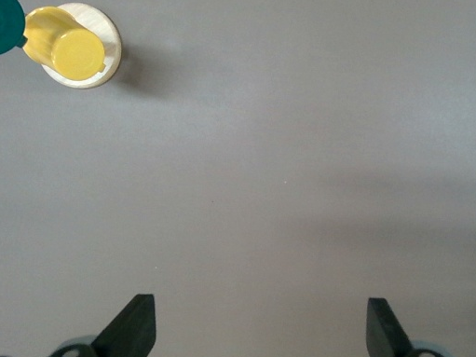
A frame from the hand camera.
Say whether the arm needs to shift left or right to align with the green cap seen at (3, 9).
Should be left.
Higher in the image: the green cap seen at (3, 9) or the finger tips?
The green cap seen at (3, 9) is higher in the image.
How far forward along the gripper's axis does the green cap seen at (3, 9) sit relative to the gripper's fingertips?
Close to 17.0 cm.
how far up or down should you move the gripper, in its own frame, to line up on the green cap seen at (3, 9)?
The gripper should go 19.9 cm up.
